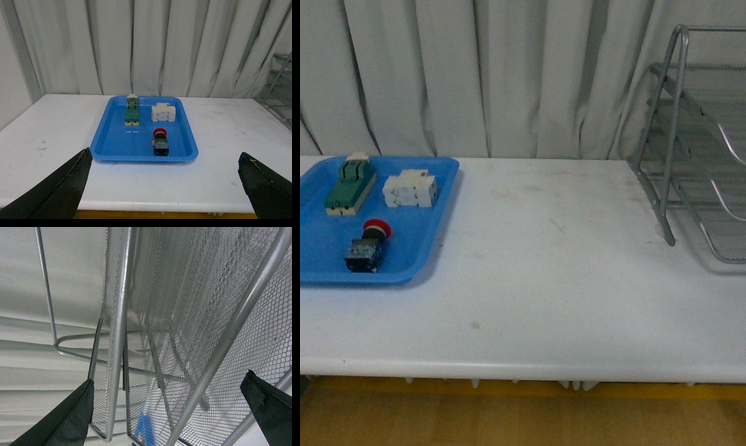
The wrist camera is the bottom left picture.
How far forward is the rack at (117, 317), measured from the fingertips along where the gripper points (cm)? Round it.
3 centimetres from the fingertips.

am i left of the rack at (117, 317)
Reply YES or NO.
NO

